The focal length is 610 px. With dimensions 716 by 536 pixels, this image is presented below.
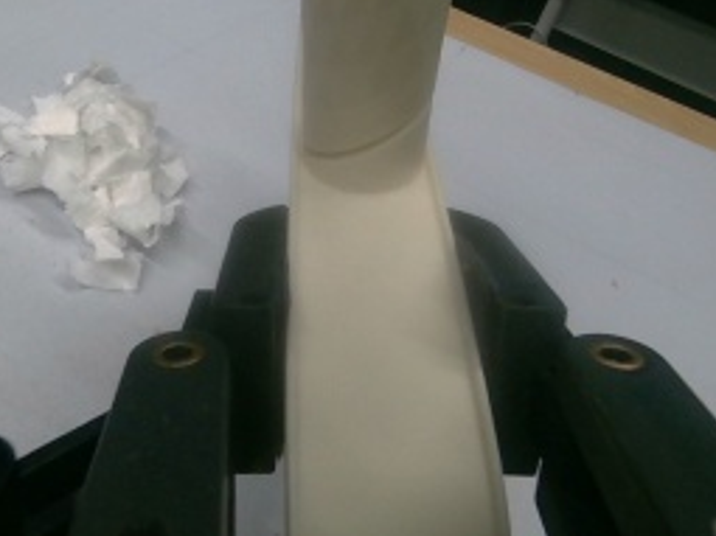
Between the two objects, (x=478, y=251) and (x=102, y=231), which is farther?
(x=102, y=231)

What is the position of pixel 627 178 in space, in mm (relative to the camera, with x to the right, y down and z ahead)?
(149, -50, 348)

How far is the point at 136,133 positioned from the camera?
253 millimetres

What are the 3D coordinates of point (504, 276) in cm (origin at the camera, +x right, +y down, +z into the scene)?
(2.0, 0.1, 8.7)

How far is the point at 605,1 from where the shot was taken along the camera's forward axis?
59.82 inches

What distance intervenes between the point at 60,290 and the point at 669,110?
1.428 ft

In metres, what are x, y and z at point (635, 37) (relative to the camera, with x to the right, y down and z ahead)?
(0.687, -0.572, 1.540)

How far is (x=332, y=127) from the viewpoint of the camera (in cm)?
11.0

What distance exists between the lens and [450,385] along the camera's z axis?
8.2 cm

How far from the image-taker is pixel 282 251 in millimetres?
94

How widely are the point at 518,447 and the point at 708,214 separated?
311 millimetres

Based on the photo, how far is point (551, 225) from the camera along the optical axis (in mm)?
305

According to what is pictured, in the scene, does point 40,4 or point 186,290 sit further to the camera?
point 40,4

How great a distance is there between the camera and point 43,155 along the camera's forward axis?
0.809 feet

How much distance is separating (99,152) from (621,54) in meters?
1.620

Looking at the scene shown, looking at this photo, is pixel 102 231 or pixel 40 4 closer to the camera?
pixel 102 231

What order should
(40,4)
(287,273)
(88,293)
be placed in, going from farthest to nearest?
1. (40,4)
2. (88,293)
3. (287,273)

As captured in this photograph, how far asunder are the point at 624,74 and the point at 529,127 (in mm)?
1438

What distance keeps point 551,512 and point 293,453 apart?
33mm

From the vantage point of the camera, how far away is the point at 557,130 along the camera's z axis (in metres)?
0.366

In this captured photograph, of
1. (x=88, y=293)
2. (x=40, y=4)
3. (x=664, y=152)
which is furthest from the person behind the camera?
(x=664, y=152)

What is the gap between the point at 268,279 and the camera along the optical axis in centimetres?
8.5

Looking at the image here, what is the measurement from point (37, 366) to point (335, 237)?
5.55 inches
